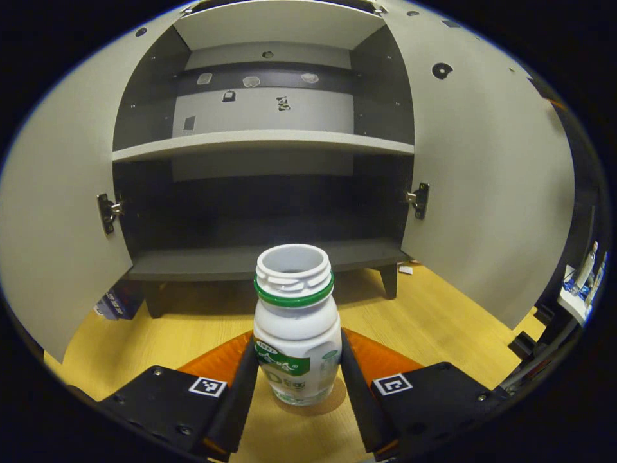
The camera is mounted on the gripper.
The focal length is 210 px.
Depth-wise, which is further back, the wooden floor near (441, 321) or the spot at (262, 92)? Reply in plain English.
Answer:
Ranking the wooden floor near (441, 321) and the spot at (262, 92) by depth, the farther comes out as the spot at (262, 92).
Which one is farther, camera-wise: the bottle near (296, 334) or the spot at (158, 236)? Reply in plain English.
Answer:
Measured from the camera, the farther of the bottle near (296, 334) and the spot at (158, 236) is the spot at (158, 236).
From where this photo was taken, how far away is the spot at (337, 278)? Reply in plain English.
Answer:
The spot at (337, 278) sits 46.0 centimeters from the camera.
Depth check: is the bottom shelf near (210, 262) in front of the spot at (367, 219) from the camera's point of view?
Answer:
yes
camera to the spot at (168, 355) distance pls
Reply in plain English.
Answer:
The camera is separated from the spot at (168, 355) by 20.0 centimeters.
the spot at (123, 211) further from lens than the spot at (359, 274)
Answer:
no
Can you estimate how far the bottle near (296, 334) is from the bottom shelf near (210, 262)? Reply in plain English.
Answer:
distance from the bottom shelf near (210, 262) to the bottle near (296, 334) is roughly 24.4 centimeters
